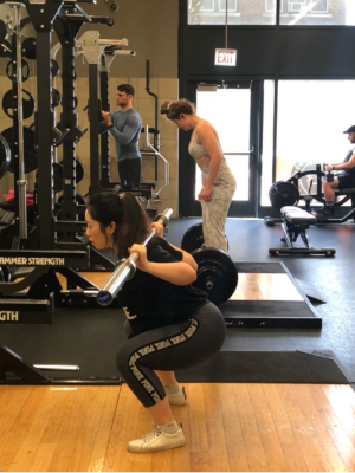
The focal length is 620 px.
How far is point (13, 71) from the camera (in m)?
5.791
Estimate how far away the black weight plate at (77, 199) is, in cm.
632.0
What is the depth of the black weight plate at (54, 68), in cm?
606.6
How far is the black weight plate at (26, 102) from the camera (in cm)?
597.3
